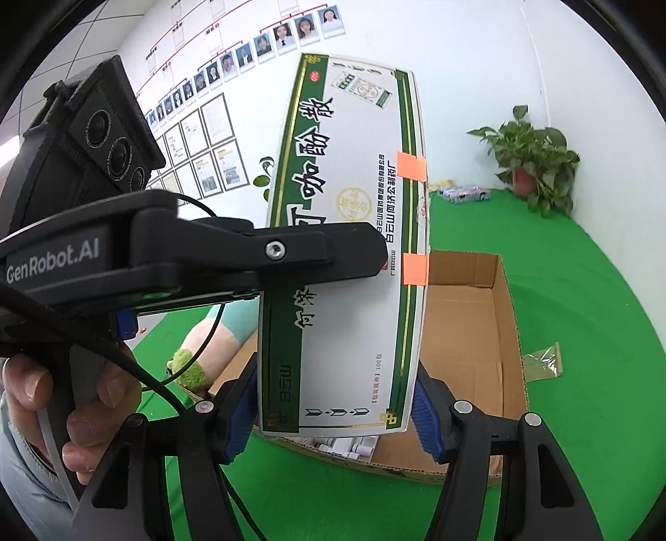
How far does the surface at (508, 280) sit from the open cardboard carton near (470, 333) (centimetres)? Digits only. 20.3
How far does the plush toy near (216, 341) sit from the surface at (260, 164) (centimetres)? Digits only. 131.9
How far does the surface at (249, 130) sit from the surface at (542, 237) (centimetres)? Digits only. 151.2
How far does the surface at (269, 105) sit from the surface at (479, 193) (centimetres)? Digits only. 113.7
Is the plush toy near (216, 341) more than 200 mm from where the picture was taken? Yes.
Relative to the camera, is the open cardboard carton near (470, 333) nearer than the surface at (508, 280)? Yes.
